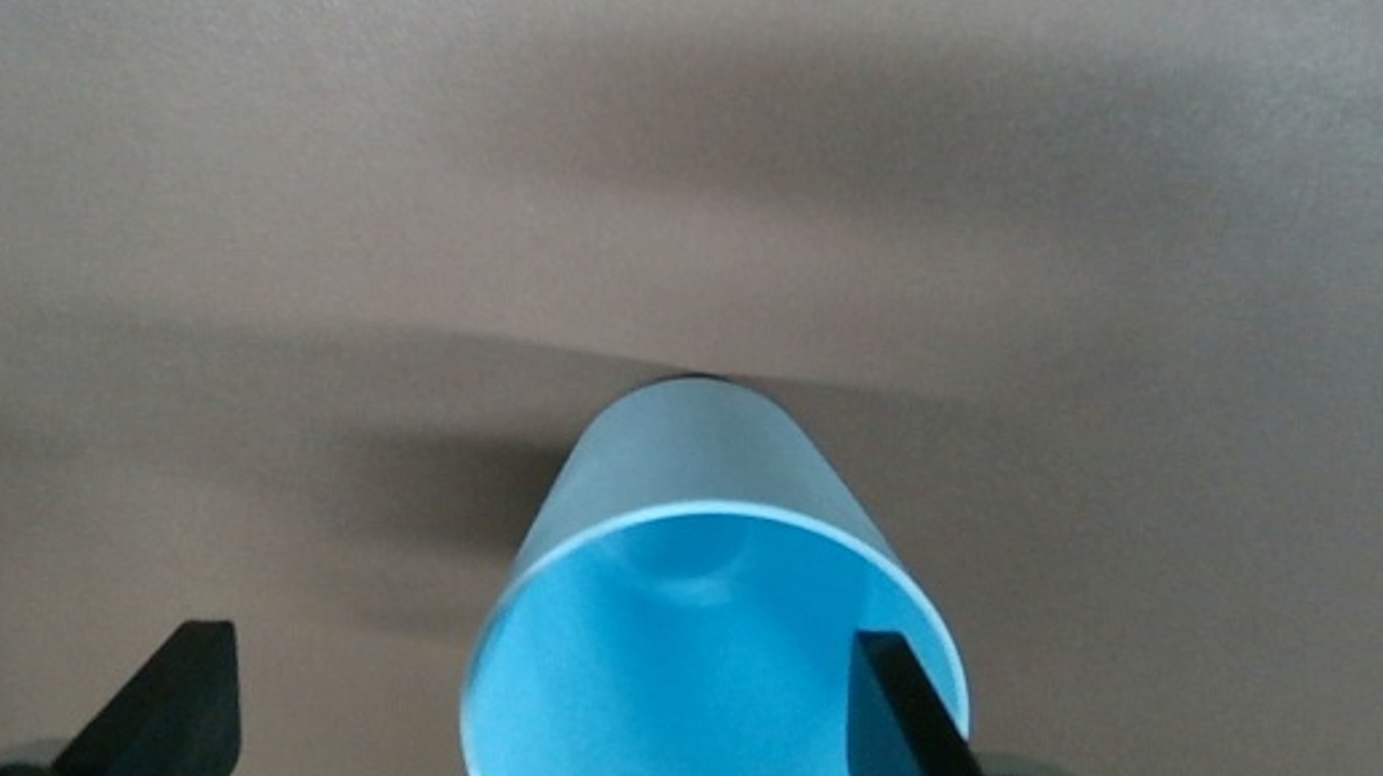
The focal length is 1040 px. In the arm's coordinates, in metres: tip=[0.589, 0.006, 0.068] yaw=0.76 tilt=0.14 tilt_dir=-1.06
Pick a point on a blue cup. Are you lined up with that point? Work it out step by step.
Blue cup: pixel (651, 710)
Spot straight below the gripper: (576, 492)
Gap right in the picture: about 0.017 m
Gap up in the picture: about -0.033 m
Picture right, in the arm's axes = (cos(yaw), sin(yaw)) = (cos(0.76), sin(0.76)) = (0.725, 0.689)
Picture up, in the arm's axes = (-sin(yaw), cos(yaw)) = (-0.689, 0.725)
Move = gap right * picture right + gap up * picture up = 0.017 * (0.725, 0.689) + (-0.033) * (-0.689, 0.725) = (0.035, -0.012) m
Goal = tip + move = (0.589, 0.006) + (0.035, -0.012) = (0.624, -0.006) m
Length of the move = sqrt(0.035^2 + (-0.012)^2) = 0.037 m
Lined up (within 0.02 m)? 0.037 >= 0.02, so no
